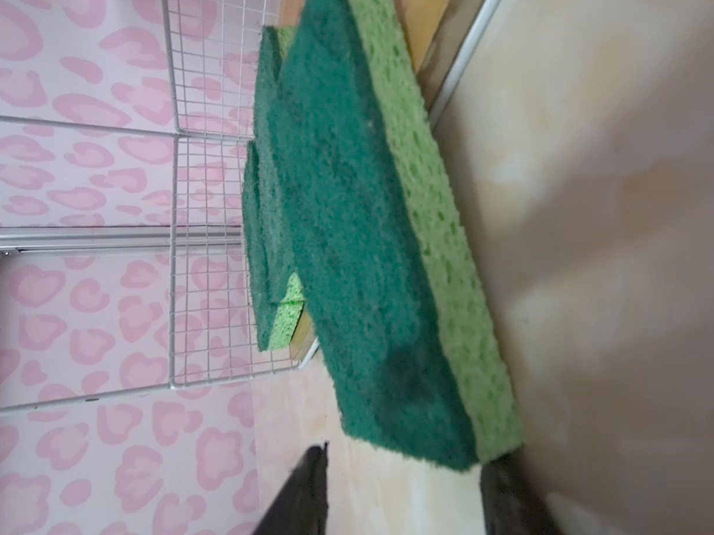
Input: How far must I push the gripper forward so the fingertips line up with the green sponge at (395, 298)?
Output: 0.5 in
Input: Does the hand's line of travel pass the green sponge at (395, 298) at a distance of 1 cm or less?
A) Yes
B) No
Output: B
